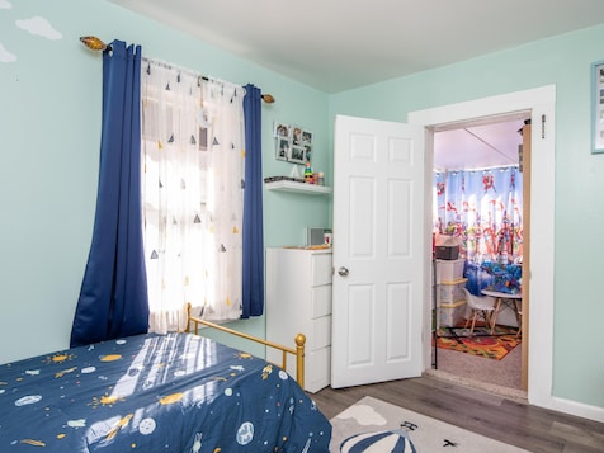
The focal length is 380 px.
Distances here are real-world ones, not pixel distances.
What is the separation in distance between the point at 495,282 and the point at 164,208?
461 cm

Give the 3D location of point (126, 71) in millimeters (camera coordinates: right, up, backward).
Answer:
(-1031, 907, -2230)

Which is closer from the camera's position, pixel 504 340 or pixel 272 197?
pixel 272 197

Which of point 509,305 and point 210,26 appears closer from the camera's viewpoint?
point 210,26

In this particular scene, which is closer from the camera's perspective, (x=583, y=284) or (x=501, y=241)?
(x=583, y=284)

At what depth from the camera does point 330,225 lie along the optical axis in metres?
3.81

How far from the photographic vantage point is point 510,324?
5.14 metres

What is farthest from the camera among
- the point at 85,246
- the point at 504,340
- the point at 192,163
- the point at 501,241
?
the point at 501,241

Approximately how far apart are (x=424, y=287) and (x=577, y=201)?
4.26 ft

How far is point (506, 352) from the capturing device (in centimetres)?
403

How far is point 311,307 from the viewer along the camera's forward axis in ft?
9.49

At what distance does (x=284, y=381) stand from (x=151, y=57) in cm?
214

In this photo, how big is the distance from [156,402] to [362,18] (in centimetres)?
243

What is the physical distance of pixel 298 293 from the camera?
9.74ft

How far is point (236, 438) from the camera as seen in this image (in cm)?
154

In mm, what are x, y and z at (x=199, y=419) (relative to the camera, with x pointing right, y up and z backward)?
(-389, -735, -1433)

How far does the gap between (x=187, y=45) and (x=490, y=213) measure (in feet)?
15.0

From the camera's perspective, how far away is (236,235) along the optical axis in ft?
9.37

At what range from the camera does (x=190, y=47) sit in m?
2.69

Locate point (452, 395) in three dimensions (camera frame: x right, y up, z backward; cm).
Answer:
(114, -129, -286)

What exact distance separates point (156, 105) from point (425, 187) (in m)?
2.23

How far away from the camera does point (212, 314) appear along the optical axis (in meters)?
2.71

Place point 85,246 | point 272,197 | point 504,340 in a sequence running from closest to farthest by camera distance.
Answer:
point 85,246
point 272,197
point 504,340
